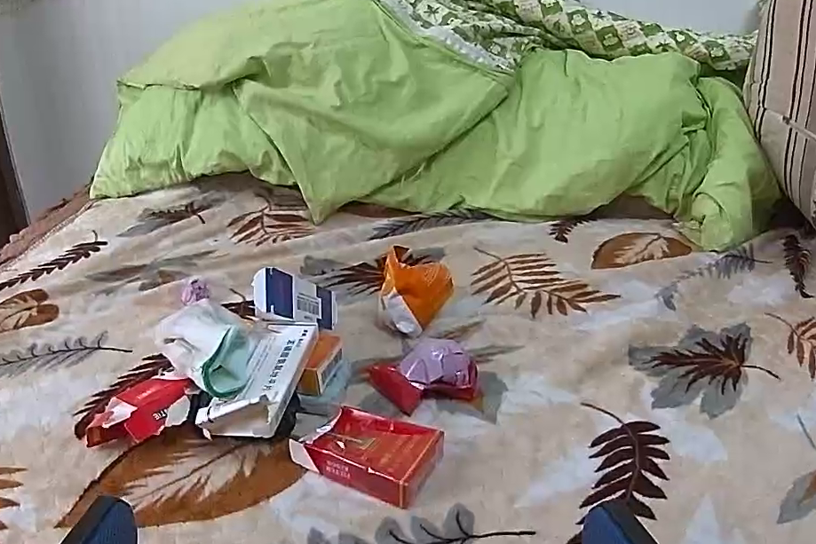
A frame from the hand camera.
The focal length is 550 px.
To place the red cigarette box near (379, 453) at the crumpled white bag near (209, 342), the robot would have to move it horizontally to the left in the image.
To reach the purple wad, the torn red packet would have to move horizontally in the image, toward the right.
The answer for where the orange wrapper is vertically in the image relative to the purple wad is up.
the on-screen vertical direction for getting the red cigarette box near (379, 453) to the purple wad is up
